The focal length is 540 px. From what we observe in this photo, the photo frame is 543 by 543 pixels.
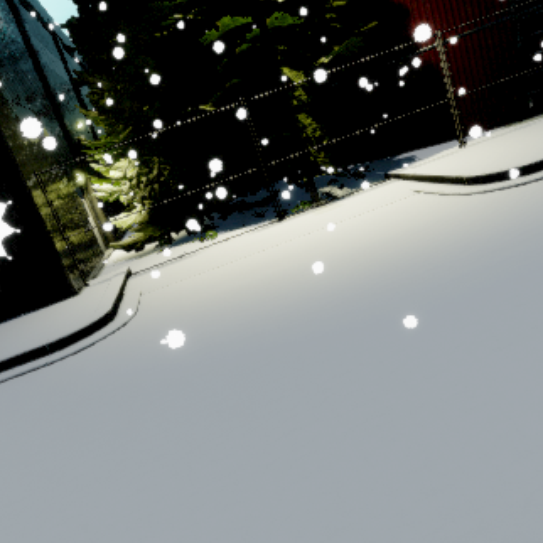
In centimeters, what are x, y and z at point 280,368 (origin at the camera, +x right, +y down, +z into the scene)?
(9, 104, 565)

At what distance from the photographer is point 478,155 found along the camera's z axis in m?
12.6

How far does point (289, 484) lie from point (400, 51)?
55.6 feet

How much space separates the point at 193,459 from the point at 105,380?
3.08 m

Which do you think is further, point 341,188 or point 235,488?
point 341,188

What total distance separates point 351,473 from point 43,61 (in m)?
22.9

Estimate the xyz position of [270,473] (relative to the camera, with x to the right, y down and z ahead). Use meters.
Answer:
(-0.01, 1.51, 3.94)

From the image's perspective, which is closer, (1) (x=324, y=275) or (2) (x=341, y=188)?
(1) (x=324, y=275)

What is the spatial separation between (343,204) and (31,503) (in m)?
10.2

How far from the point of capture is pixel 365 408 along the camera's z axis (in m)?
4.38

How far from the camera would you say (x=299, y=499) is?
355 centimetres

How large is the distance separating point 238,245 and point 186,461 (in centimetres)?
863

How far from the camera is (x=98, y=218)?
20867 millimetres

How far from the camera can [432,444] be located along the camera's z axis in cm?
366

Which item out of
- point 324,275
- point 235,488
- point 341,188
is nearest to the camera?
point 235,488

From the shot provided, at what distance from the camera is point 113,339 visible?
8873mm

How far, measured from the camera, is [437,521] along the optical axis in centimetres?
300

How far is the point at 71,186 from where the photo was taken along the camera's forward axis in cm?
1802

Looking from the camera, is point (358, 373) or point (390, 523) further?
point (358, 373)

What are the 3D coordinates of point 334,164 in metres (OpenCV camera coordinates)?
(1.82, -3.05, 15.98)

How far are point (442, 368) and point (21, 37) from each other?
1997cm

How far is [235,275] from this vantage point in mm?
10420

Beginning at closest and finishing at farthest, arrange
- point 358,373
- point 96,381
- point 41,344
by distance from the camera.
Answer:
point 358,373
point 96,381
point 41,344
